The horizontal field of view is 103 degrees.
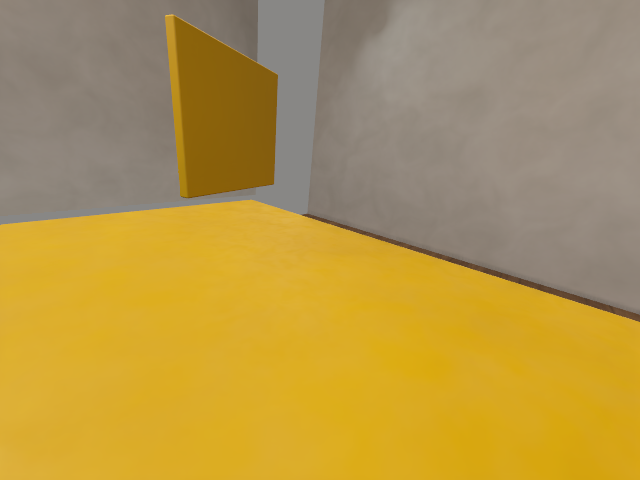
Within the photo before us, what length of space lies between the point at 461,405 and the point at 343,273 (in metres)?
0.16

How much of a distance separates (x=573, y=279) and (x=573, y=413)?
98.26 inches

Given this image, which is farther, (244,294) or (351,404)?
(244,294)

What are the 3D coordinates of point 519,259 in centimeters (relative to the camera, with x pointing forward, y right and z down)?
(209.7, 163.5, 16.0)

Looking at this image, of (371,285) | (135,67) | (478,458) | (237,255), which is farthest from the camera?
(135,67)

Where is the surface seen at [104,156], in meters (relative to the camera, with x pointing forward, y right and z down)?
(2.744, -2.312, -0.896)

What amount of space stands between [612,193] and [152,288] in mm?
2588

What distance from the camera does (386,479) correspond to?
0.349 ft

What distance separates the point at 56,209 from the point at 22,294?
11.216 feet

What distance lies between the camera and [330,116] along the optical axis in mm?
2963

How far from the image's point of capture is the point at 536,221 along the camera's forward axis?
77.97 inches

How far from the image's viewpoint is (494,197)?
2120mm

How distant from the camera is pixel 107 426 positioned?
4.53 inches

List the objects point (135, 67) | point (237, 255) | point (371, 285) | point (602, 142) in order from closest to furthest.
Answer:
point (371, 285) → point (237, 255) → point (602, 142) → point (135, 67)

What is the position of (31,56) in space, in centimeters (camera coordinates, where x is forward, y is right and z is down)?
(219.4, -247.5, -157.4)

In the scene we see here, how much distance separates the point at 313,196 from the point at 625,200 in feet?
8.88

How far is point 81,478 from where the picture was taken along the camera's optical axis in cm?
9.7

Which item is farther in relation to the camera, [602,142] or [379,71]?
[379,71]

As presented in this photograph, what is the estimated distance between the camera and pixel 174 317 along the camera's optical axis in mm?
188

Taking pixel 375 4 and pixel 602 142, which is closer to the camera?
pixel 602 142

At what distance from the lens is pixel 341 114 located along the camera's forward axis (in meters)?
2.87

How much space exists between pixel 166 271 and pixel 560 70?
8.570 feet

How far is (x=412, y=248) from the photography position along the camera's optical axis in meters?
2.56
